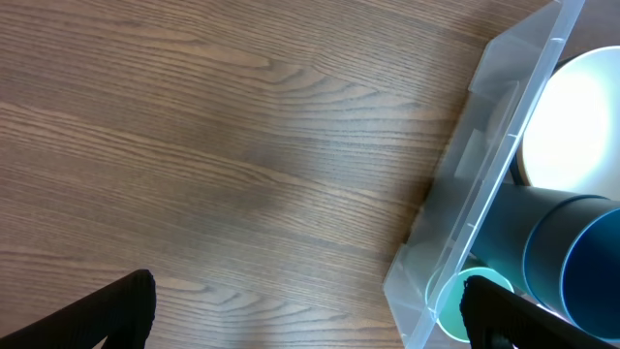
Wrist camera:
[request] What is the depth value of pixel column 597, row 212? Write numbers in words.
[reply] Twenty centimetres.
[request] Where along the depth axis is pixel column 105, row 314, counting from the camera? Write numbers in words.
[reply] Seven centimetres.
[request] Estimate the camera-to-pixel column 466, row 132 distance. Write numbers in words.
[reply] Thirty-five centimetres.
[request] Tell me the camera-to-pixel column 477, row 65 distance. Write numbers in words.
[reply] Thirty-eight centimetres.
